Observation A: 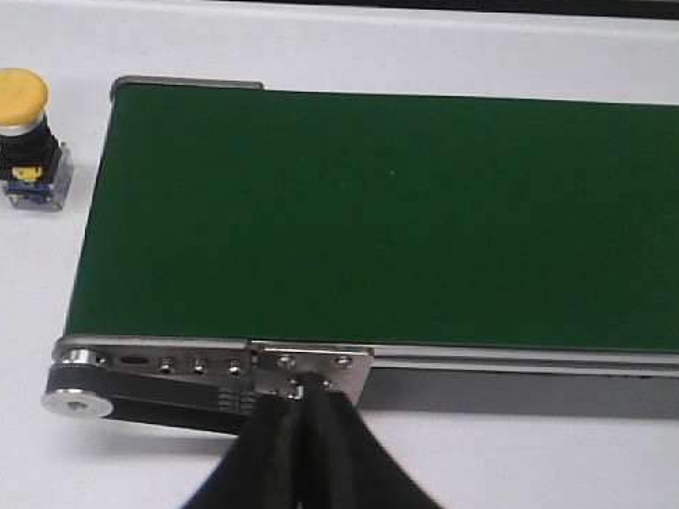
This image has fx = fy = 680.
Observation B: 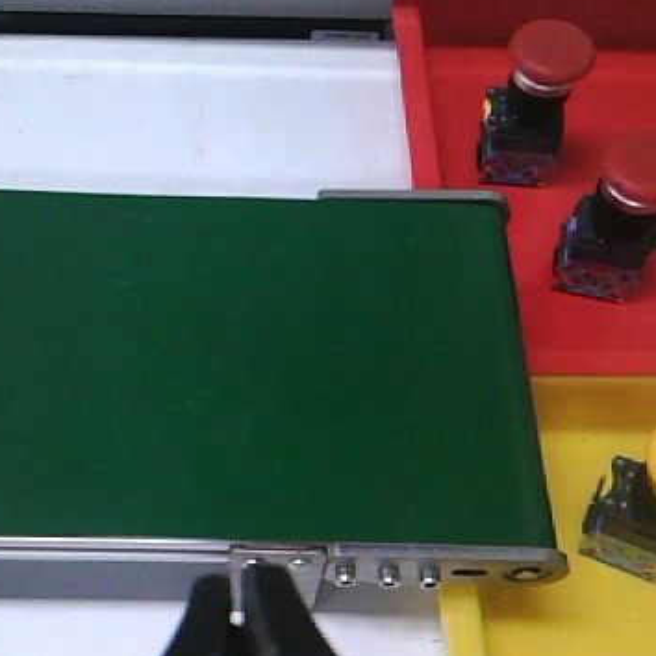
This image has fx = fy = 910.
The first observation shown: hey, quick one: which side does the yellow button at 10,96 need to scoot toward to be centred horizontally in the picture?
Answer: right
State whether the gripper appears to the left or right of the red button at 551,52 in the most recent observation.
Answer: left
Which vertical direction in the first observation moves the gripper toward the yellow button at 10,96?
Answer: up
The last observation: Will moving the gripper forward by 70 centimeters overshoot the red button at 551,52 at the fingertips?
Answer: yes
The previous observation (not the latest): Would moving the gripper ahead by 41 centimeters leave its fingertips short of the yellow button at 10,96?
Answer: no
